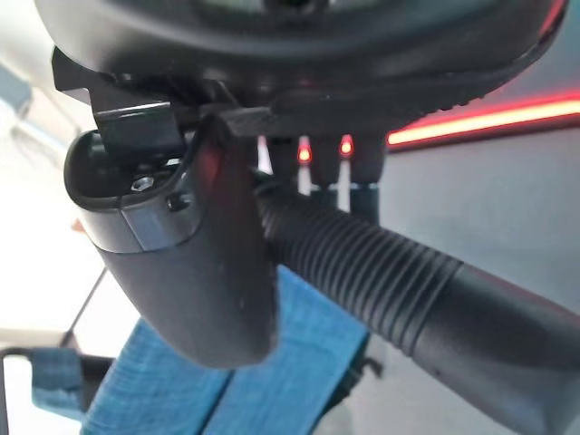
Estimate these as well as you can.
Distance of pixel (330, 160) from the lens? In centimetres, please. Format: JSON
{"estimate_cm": 12.0}
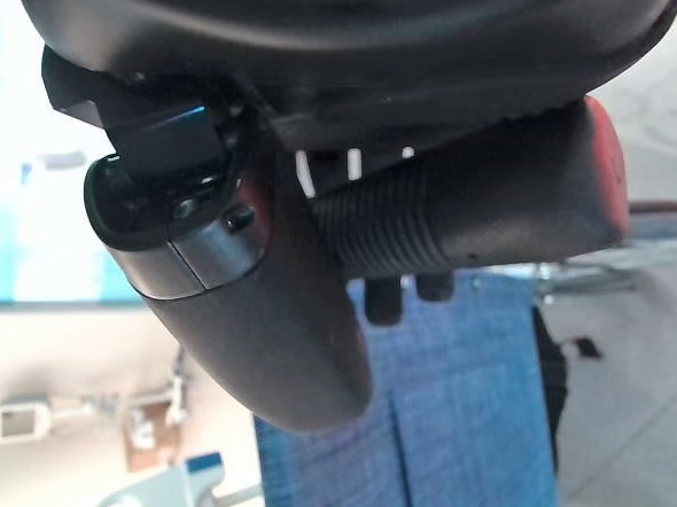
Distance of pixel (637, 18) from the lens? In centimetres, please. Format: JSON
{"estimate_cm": 4.7}
